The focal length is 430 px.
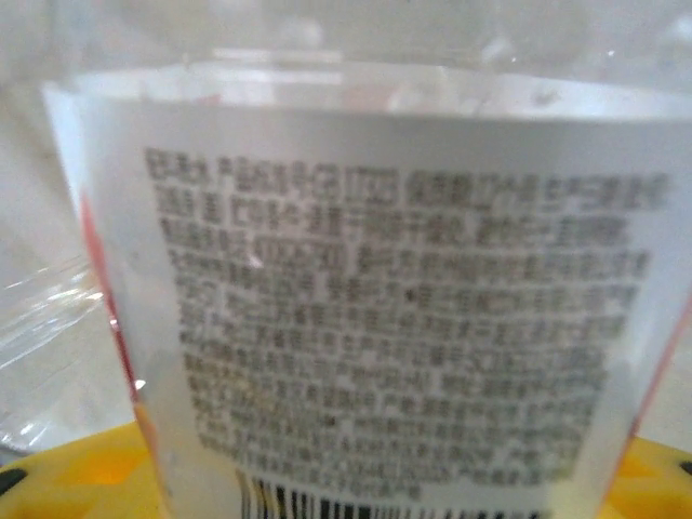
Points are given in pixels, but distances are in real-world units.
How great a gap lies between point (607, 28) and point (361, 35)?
0.170 ft

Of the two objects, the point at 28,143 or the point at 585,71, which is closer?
the point at 585,71

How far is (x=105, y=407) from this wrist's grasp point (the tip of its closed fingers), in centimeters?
14.1

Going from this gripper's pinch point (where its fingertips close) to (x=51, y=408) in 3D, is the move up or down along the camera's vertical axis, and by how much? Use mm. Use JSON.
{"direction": "down", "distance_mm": 33}

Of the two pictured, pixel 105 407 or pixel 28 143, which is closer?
pixel 28 143

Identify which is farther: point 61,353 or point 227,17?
point 61,353

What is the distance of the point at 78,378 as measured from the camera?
0.181 m

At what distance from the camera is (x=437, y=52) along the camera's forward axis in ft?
0.317

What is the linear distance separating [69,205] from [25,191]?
0.019m

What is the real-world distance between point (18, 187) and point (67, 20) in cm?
6.3

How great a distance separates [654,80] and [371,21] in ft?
0.203

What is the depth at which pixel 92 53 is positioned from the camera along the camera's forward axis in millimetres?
121

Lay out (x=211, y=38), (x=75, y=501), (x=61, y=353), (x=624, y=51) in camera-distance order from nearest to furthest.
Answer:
(x=75, y=501)
(x=624, y=51)
(x=211, y=38)
(x=61, y=353)

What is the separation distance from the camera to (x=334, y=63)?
4.08 inches

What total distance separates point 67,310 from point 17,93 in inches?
3.15

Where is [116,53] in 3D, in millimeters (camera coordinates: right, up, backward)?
(-64, 59, -119)

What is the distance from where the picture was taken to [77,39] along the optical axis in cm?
12.1

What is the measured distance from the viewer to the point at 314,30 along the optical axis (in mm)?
102

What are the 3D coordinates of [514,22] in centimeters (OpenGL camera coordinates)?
(3.7, 5.1, -9.0)

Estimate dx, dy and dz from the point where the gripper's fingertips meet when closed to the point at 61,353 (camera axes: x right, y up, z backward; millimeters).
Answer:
(-120, -4, -85)

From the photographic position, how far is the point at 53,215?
14.9cm

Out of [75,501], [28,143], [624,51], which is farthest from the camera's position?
[28,143]

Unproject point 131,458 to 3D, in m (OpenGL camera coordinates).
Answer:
(-0.034, -0.032, -0.068)

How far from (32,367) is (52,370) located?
1.1 cm

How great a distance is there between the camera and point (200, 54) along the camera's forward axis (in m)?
0.112

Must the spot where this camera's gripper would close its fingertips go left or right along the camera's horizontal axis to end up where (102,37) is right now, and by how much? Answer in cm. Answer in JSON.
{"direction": "left", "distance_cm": 6.9}

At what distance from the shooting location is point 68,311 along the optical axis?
16.6 cm
